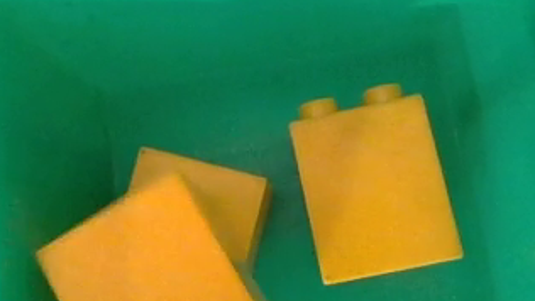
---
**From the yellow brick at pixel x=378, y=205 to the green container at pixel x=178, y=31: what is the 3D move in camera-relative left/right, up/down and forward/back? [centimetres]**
Left by 4.5 centimeters / up by 3.9 centimeters / back by 0.0 centimeters

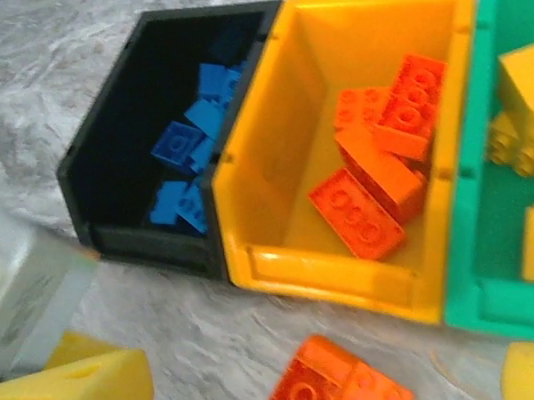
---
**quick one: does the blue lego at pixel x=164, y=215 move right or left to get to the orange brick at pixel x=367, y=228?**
Right

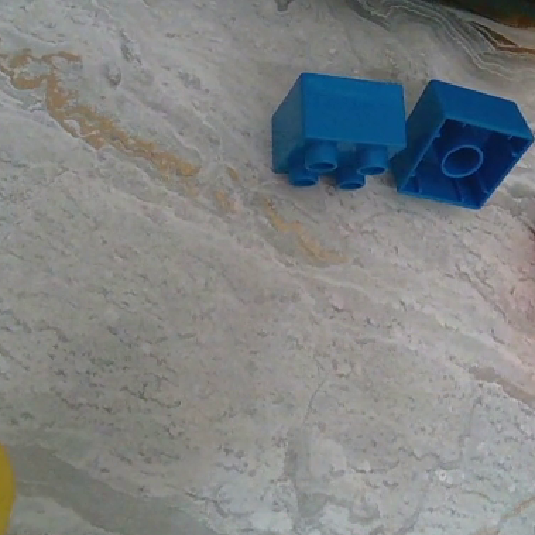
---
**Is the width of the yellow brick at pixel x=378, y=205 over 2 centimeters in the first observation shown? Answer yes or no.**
Yes

